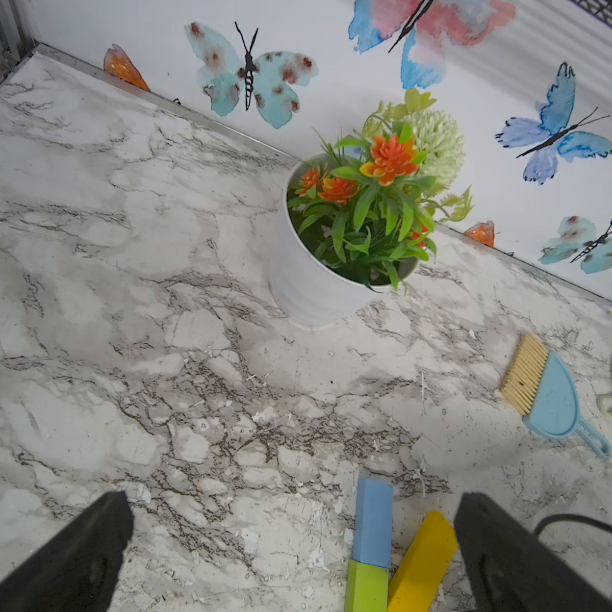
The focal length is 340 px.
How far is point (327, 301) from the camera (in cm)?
29.0
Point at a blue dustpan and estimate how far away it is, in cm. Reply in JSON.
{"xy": [553, 419], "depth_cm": 41.8}
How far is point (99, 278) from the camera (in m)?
0.31
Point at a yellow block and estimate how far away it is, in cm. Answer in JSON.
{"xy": [413, 587], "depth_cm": 28.2}
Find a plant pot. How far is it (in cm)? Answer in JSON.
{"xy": [314, 294], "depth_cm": 28.7}
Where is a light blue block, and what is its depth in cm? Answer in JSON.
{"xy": [373, 511], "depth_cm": 29.6}
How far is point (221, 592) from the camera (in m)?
0.25
